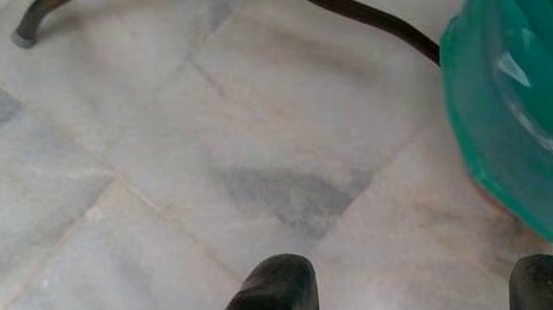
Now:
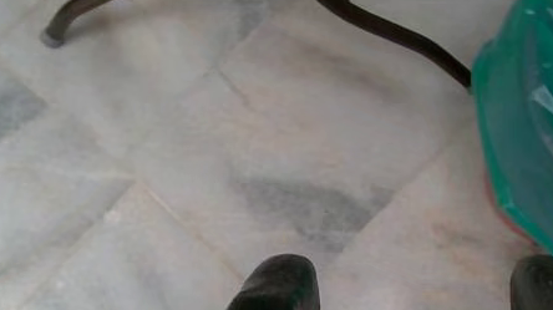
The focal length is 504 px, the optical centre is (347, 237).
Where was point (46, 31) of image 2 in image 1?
[17, 31]
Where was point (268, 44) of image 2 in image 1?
[241, 33]
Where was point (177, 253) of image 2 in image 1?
[160, 246]
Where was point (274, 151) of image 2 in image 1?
[252, 139]
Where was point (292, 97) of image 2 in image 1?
[267, 85]
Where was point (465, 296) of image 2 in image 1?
[449, 274]
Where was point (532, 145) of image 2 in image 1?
[500, 114]
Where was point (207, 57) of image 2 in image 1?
[180, 50]
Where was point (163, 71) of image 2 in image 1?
[137, 66]
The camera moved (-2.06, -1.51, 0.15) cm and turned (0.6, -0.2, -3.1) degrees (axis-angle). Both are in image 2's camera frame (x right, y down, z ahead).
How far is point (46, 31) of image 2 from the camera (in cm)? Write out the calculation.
Match in image 1: (17, 31)
Lens distortion: small
Corrected for the turn = (17, 31) rotated by (-0.6, 0.2, 3.1) degrees = (32, 20)
Shift in x = 32 - 46 = -14 px
Pixels from centre = 32 - 347 = -315 px
Depth = (focal length * move right - pixels from centre * move ahead) / shift = (504 * (-2.06) - (-315) * 0.15) / (-14) = (-1038.24 - (-47.25)) / (-14) = -990.99 / (-14) = 70.8 cm
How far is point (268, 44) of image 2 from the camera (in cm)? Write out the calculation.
Match in image 1: (241, 33)
Lens distortion: small
Corrected for the turn = (241, 33) rotated by (-0.6, 0.2, 3.1) degrees = (254, 34)
Shift in x = 254 - 268 = -14 px
Pixels from centre = 254 - 347 = -93 px
Depth = (focal length * move right - pixels from centre * move ahead) / shift = (504 * (-2.06) - (-93) * 0.15) / (-14) = (-1038.24 - (-13.95)) / (-14) = -1024.29 / (-14) = 73.2 cm
